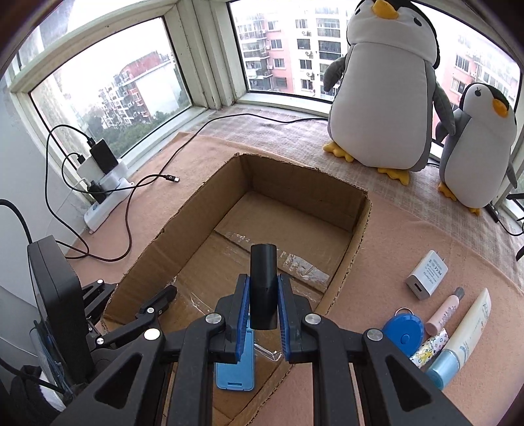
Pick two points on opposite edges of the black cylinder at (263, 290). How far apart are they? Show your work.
True size ≈ 5.3 cm
Opposite edges: (263, 243), (263, 330)
Apparent size = 330 - 243 = 87 px
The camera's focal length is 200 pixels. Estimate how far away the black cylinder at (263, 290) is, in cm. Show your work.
Distance from the camera = focal length · true size / apparent size = 200 · 5.3 / 87 = 12.2 cm
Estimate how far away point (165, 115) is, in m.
0.430
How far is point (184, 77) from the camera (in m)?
0.402
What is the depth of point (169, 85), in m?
0.387
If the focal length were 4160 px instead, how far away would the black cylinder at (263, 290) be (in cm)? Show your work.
Distance from the camera = focal length · true size / apparent size = 4160 · 5.3 / 87 = 253.4 cm
